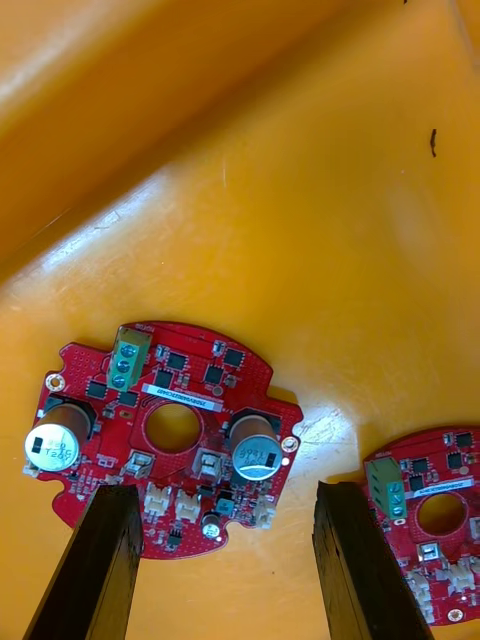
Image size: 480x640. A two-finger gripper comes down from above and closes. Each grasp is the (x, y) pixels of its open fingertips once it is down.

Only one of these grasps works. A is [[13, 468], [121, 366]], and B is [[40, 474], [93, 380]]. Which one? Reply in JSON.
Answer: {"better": "B", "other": "blocked"}

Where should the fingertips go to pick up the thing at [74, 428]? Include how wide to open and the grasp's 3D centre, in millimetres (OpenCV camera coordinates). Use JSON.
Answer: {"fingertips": [[12, 397], [116, 455]], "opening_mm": 39, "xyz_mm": [-54, 39, 129]}

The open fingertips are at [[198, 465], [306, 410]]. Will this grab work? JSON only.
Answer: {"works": true}

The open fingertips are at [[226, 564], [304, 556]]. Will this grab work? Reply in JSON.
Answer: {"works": false, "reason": "misses"}

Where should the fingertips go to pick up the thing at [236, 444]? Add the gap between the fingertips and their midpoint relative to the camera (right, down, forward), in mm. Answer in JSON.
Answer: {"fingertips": [[197, 454], [304, 423]], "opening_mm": 38, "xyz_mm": [7, 44, 135]}

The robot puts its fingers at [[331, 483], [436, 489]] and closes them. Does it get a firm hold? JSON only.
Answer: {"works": true}

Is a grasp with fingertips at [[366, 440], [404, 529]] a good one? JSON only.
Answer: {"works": true}

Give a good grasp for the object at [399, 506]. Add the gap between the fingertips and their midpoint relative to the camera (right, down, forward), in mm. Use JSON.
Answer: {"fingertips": [[344, 489], [424, 483]], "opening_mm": 31, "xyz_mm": [58, 66, 145]}

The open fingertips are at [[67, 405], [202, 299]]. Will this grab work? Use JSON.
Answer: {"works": false, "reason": "blocked"}

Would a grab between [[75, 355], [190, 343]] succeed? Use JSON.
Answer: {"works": true}

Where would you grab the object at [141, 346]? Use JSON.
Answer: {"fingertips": [[83, 342], [179, 368]]}

